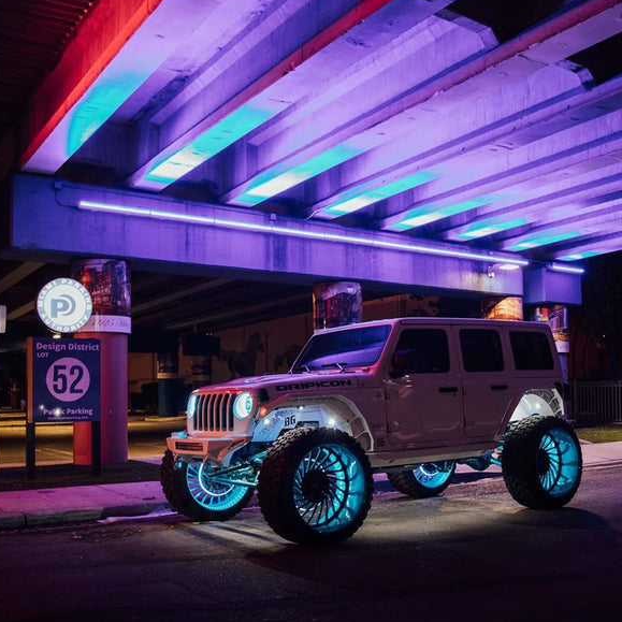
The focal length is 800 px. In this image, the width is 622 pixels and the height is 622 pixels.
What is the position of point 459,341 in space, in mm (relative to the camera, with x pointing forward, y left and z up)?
(9824, -1833, -372)

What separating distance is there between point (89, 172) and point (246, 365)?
1345 inches

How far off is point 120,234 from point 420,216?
23.4ft

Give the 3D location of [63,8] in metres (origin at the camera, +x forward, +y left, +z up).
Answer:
(10.94, 3.33, 4.08)

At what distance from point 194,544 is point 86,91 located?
655 cm

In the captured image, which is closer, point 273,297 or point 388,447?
point 388,447

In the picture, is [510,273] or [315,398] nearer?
[315,398]

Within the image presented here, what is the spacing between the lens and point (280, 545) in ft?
26.4

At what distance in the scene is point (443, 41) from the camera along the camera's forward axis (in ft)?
37.1

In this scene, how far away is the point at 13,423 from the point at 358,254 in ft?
76.8

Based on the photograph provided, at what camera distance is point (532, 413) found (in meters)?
10.5

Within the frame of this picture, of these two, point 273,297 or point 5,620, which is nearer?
point 5,620

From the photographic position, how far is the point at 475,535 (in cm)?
817

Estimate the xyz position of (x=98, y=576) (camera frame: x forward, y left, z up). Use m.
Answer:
(6.69, 1.79, -2.23)

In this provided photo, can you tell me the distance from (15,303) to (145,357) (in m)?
26.4

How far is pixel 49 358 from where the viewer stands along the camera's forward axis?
1360 cm

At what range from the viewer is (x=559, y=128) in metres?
13.6

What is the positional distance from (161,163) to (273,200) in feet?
13.2

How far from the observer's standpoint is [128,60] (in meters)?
10.7

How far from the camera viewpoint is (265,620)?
5280mm

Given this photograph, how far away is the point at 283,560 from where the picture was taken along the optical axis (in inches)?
286

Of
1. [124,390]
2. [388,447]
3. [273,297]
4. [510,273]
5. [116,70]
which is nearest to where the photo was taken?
[388,447]

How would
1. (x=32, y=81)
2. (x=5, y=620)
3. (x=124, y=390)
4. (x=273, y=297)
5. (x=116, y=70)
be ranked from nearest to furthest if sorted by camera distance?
1. (x=5, y=620)
2. (x=116, y=70)
3. (x=32, y=81)
4. (x=124, y=390)
5. (x=273, y=297)
